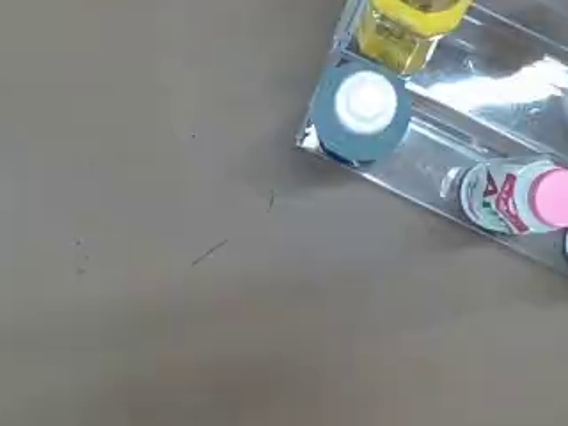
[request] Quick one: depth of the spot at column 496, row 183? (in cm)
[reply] about 53.5 cm
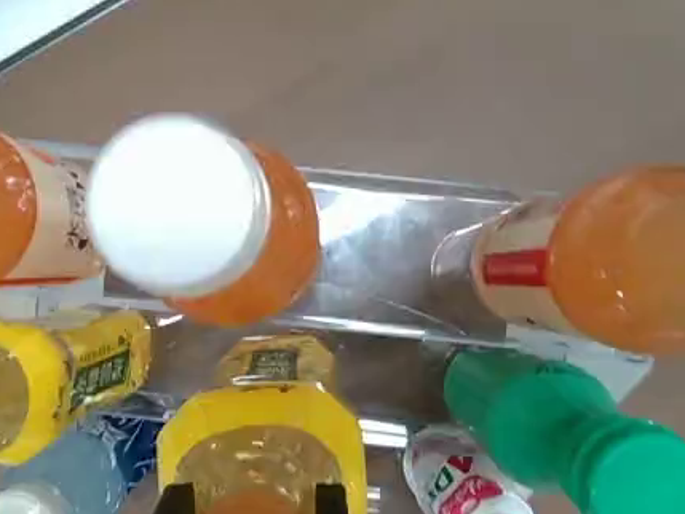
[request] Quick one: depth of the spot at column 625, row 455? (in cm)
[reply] about 22.0 cm
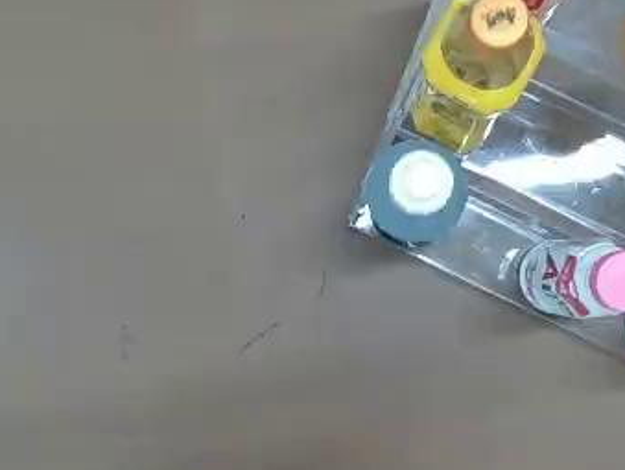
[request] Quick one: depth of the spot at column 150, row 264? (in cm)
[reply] about 68.1 cm
